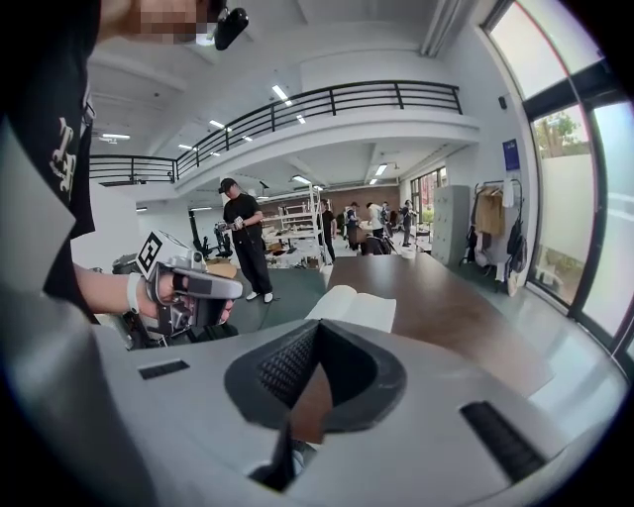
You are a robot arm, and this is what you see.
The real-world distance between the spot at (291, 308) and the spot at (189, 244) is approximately 623 cm.
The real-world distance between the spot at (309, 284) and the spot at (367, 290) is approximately 185 cm.
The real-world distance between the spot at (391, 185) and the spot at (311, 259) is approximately 467 cm.
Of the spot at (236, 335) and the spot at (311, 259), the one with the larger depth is the spot at (311, 259).
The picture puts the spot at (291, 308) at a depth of 190 cm.
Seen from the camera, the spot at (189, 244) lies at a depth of 523 cm.
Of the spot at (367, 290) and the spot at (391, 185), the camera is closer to the spot at (367, 290).
